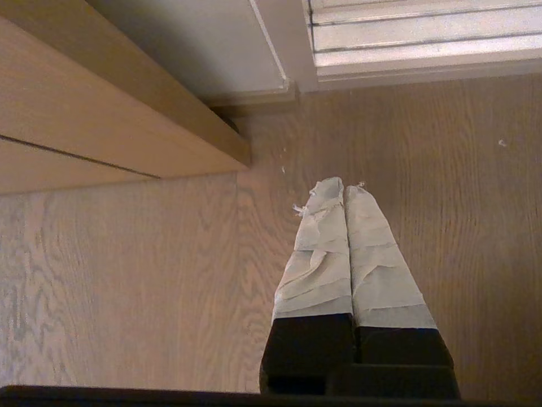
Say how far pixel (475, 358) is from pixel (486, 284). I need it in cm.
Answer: 12.0
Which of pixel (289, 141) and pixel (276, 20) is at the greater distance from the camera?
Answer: pixel (289, 141)
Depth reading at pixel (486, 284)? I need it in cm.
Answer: 55.7
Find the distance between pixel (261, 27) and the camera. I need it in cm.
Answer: 41.4
